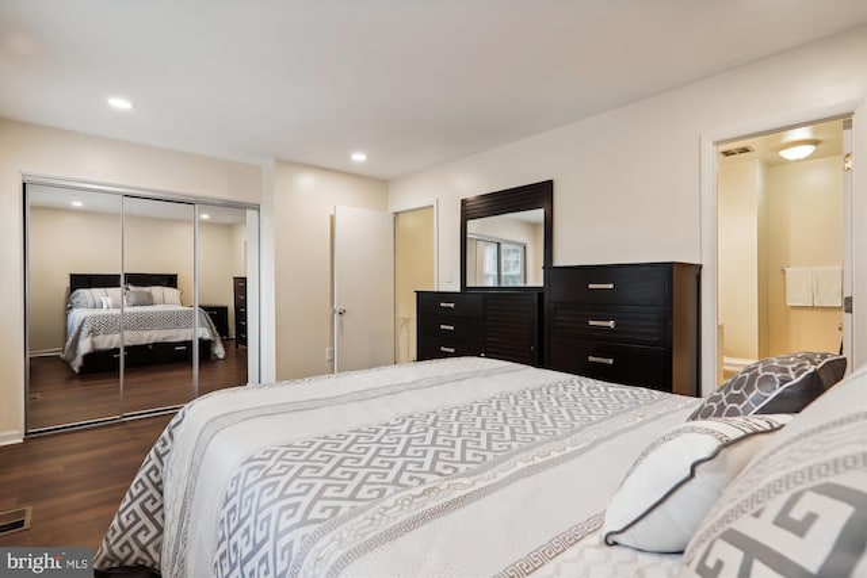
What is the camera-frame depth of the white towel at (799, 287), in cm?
415.2
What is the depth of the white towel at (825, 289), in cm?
399.4
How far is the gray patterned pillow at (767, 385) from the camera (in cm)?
97.9
